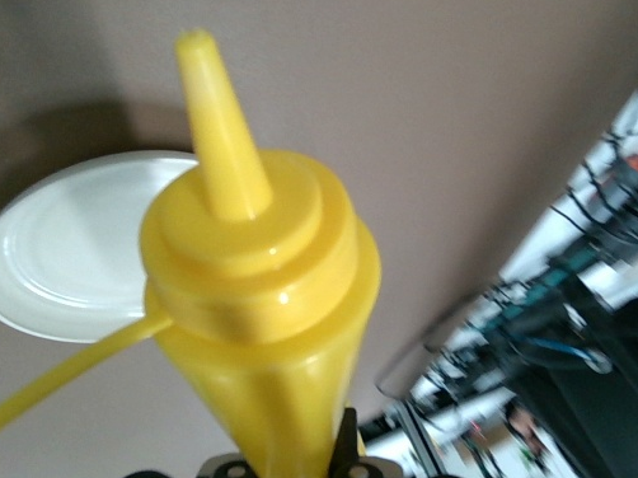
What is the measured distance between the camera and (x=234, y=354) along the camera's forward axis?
0.080 metres

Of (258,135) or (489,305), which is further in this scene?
(489,305)

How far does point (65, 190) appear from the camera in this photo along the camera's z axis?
0.290 m

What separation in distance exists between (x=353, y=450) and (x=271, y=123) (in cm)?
23.8

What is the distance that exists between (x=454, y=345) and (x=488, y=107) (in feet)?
1.905

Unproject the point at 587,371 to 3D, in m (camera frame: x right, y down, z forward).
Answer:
(0.413, 0.204, 0.724)

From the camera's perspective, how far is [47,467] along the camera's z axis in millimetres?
615

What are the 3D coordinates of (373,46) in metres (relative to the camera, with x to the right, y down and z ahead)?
(0.034, -0.119, 0.305)

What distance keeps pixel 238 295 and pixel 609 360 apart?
0.762 meters

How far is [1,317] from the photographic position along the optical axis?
13.02 inches

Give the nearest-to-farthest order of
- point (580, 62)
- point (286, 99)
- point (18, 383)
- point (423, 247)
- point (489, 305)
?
point (286, 99) → point (580, 62) → point (18, 383) → point (423, 247) → point (489, 305)

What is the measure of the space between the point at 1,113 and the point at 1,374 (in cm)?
27.5

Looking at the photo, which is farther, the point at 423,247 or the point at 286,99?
the point at 423,247

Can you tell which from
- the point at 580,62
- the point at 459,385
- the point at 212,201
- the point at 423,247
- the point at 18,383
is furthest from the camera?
the point at 459,385

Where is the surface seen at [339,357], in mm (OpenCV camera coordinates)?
(4, 21, 86)

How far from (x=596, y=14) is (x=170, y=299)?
1.305 feet

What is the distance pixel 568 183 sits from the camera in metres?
0.552

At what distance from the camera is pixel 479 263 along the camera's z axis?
639 millimetres

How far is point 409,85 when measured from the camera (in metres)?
0.343

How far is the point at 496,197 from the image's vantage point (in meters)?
0.514

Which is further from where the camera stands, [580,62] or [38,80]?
[580,62]

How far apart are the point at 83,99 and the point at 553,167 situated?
1.455ft

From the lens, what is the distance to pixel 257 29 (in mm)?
270
